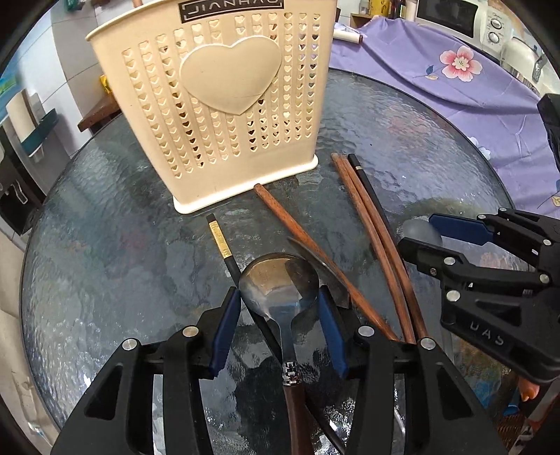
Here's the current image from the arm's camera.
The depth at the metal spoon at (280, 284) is 11.5 centimetres.
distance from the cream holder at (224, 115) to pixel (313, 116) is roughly 6.6 centimetres
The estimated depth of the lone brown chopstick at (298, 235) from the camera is 14.7 centimetres.
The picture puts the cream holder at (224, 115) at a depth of 11.3 centimetres.
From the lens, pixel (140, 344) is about 6.3 centimetres away.
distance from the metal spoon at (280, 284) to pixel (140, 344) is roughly 7.7 centimetres
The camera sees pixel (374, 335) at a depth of 7.1 centimetres.
